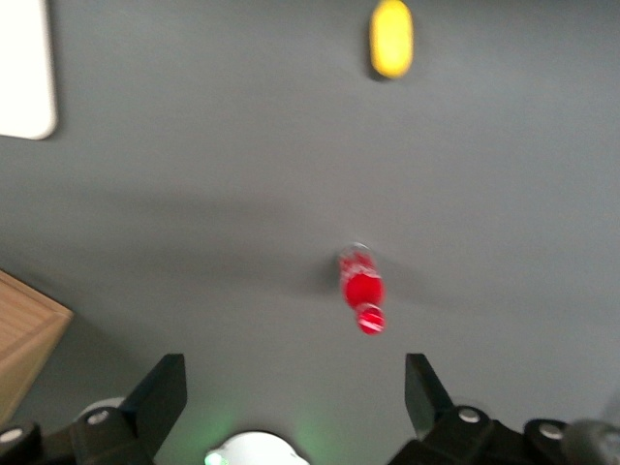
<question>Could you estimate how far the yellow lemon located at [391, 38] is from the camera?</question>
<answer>42.8 cm</answer>
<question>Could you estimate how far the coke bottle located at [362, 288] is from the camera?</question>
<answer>44.5 cm</answer>
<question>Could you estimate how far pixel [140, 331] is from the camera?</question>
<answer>60.4 cm</answer>
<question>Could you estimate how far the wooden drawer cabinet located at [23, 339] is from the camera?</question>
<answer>50.9 cm</answer>
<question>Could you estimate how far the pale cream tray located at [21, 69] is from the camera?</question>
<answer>47.4 cm</answer>
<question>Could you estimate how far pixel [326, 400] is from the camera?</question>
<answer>65.3 cm</answer>
